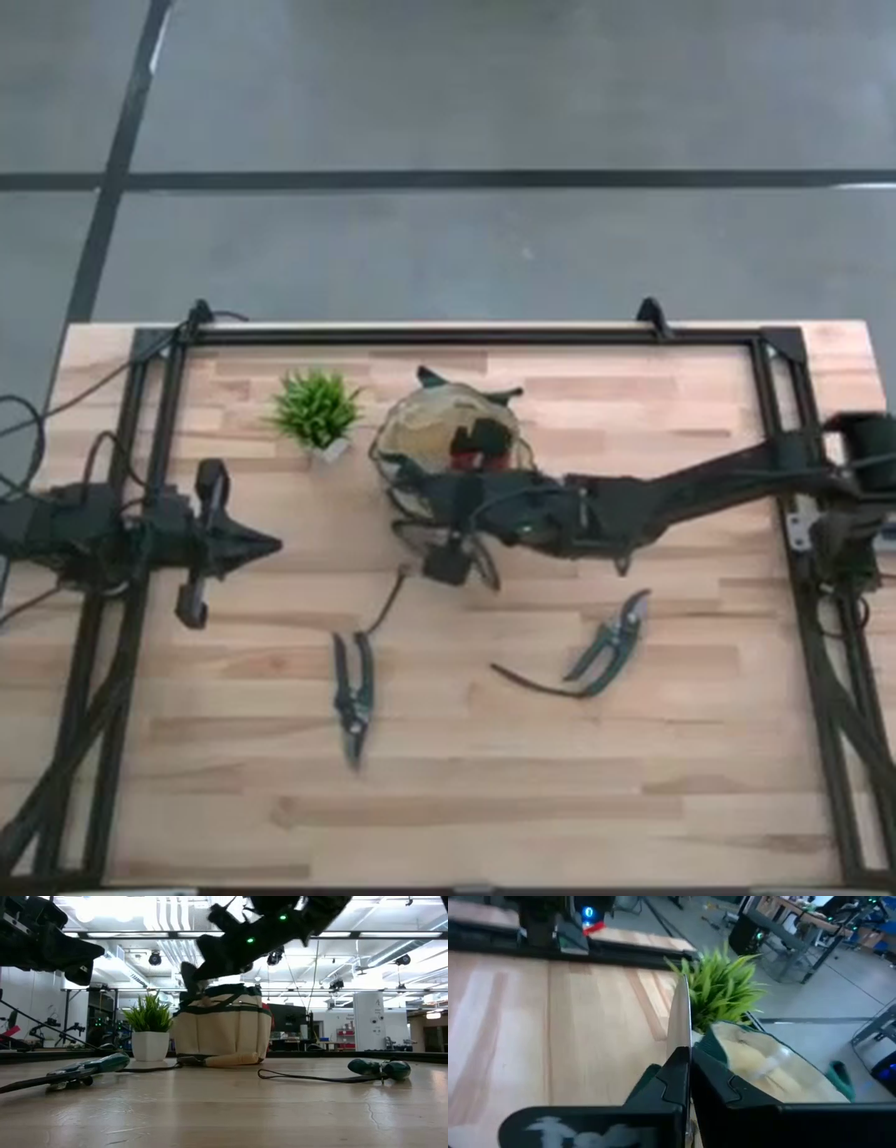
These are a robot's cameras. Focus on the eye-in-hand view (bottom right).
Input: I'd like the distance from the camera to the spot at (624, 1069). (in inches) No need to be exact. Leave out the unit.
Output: 11
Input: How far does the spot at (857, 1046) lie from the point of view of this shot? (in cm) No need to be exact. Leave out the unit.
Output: 235
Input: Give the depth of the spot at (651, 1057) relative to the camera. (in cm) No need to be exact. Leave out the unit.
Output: 32
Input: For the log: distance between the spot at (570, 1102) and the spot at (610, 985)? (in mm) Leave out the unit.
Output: 225
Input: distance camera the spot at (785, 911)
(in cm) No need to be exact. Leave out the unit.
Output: 321
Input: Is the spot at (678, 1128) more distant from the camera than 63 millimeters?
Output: nope
